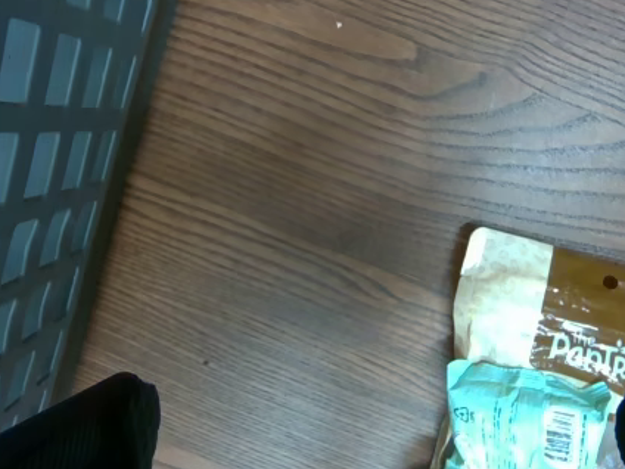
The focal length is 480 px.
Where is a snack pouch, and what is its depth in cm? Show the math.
Position in the image: (528, 421)
Opposite edges: (453, 428), (600, 435)
Apparent size = √((600 − 453)² + (435 − 428)²) = 147 px
Actual size ≈ 7.2 cm
Distance = focal length × actual size ÷ apparent size = 480 × 7.2 ÷ 147 = 23.5 cm
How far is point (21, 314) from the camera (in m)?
0.209
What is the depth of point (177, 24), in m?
0.262
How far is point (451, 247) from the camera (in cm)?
27.3
